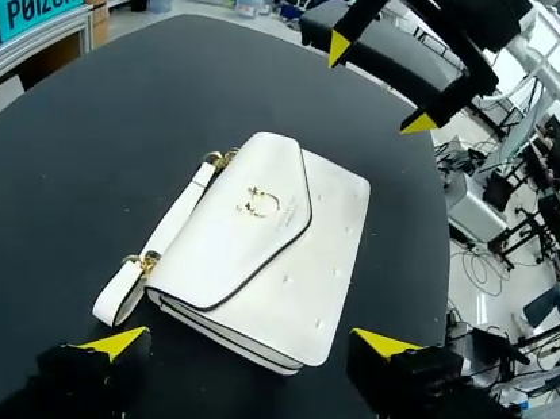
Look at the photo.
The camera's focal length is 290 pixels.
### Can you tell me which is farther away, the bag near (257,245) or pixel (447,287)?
Of the bag near (257,245) and pixel (447,287), the more remote from the camera is pixel (447,287).

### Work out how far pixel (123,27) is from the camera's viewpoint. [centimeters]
The range from the camera to pixel (123,27) is 240.0 centimeters.

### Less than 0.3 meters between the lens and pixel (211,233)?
Yep

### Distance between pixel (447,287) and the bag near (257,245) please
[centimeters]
The distance separating pixel (447,287) and the bag near (257,245) is roughly 28.8 centimeters.

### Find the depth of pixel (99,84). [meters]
In camera coordinates, pixel (99,84) has a depth of 0.357 meters.

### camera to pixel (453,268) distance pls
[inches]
Pixel (453,268) is at a depth of 64.8 inches.

